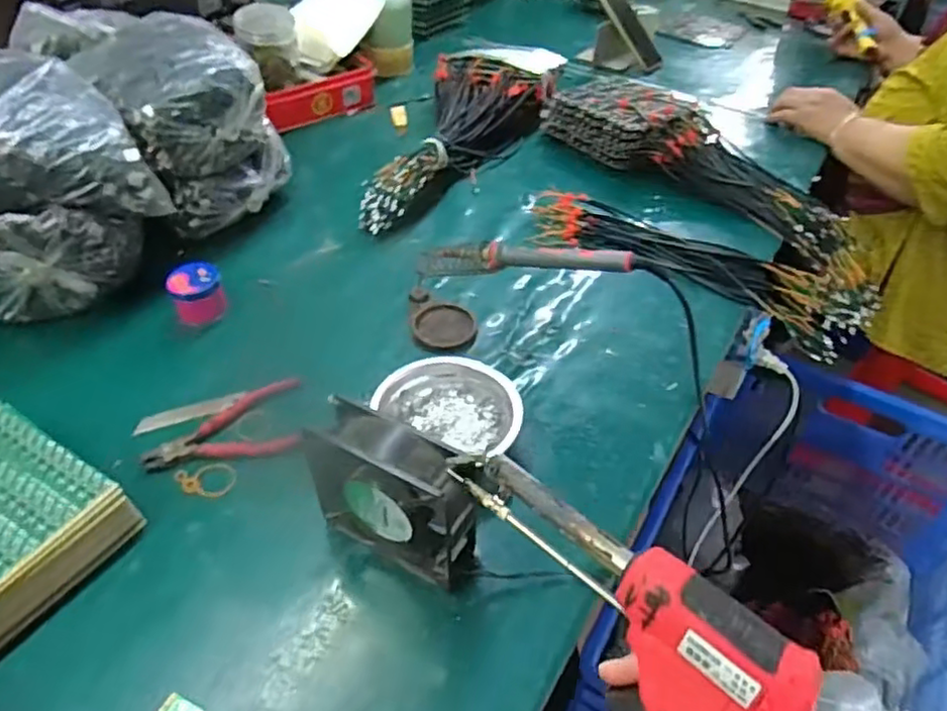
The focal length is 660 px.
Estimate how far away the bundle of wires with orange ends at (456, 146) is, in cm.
91.8
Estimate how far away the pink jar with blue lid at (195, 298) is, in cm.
69.9
